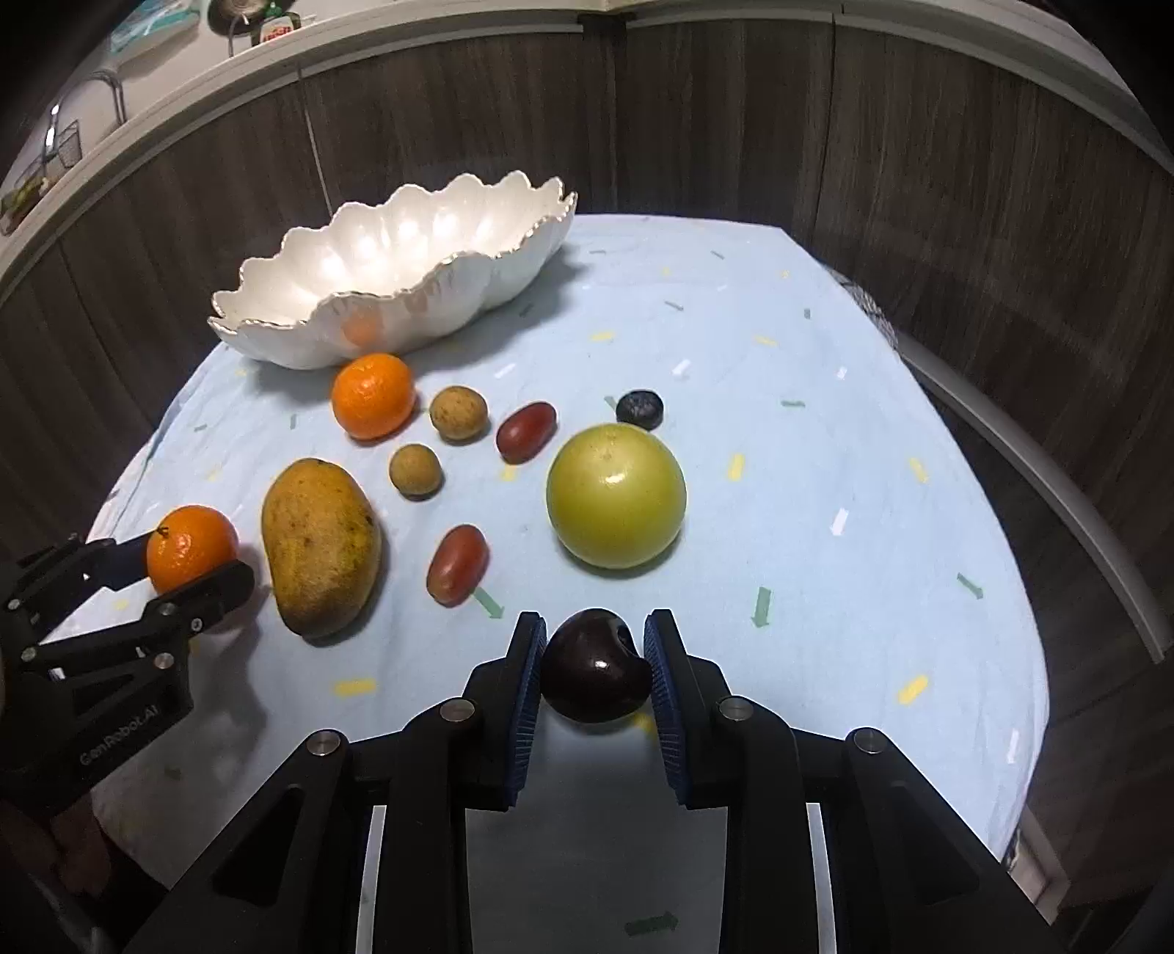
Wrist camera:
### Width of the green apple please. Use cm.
About 4.4 cm, judging by the image.

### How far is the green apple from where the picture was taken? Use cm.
That's 13.4 cm.

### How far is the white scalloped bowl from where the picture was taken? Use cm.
It's about 33.7 cm away.

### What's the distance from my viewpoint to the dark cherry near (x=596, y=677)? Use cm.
It's about 10.0 cm away.

